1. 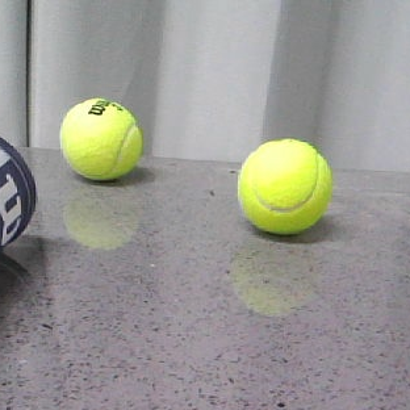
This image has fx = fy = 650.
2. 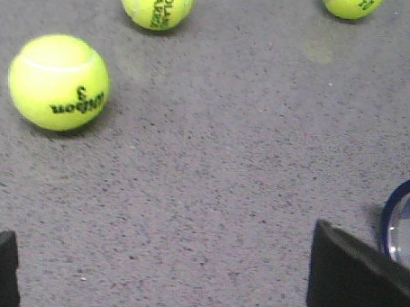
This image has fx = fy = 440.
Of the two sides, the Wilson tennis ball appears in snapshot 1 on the right.
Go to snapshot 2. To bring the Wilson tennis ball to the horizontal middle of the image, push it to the right.
